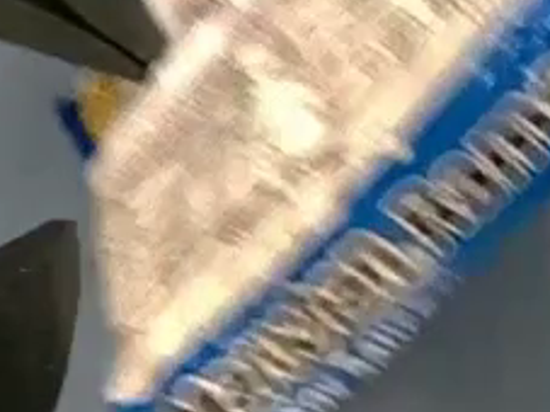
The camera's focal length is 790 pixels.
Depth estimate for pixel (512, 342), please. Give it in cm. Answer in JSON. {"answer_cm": 14.9}
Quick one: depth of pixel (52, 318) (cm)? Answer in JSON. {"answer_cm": 9.4}
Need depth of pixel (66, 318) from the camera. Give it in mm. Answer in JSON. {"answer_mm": 101}
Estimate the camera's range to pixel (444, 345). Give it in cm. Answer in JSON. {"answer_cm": 15.7}
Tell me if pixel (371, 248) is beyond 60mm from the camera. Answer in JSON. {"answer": true}
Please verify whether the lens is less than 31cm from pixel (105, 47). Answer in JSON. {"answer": true}
